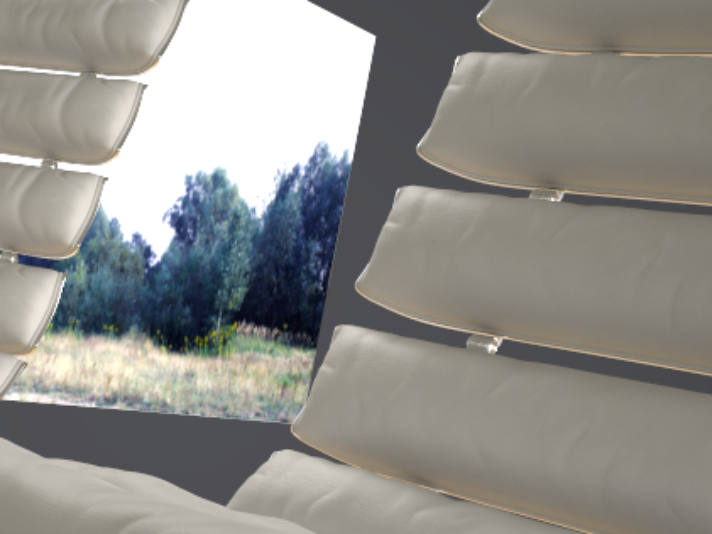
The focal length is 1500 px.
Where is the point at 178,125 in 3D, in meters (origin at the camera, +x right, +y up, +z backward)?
(-0.32, 0.25, -2.69)

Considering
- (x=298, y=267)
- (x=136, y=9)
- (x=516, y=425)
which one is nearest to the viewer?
(x=516, y=425)

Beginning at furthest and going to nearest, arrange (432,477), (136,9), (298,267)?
(298,267)
(136,9)
(432,477)

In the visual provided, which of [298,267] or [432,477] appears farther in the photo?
[298,267]

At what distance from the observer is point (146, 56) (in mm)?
2235

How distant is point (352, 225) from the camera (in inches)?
102

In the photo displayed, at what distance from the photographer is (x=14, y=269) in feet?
6.90

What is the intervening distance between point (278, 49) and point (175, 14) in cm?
41

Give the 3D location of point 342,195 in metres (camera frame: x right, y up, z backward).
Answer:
(-0.02, 0.12, -2.60)

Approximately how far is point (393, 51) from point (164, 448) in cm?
80

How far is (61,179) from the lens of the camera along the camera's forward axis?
2.14m

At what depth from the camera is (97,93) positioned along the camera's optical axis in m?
2.19

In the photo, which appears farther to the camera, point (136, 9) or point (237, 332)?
point (237, 332)

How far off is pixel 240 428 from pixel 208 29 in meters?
0.72

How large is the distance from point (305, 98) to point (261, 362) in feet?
1.53

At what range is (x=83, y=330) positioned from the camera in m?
2.70

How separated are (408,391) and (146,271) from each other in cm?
140

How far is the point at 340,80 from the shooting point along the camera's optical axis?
2617mm

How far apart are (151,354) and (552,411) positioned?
1.49 meters

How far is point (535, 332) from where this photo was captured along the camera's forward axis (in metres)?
1.40

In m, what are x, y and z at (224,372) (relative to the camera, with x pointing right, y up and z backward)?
(-0.23, -0.19, -2.62)

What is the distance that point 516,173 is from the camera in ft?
4.93
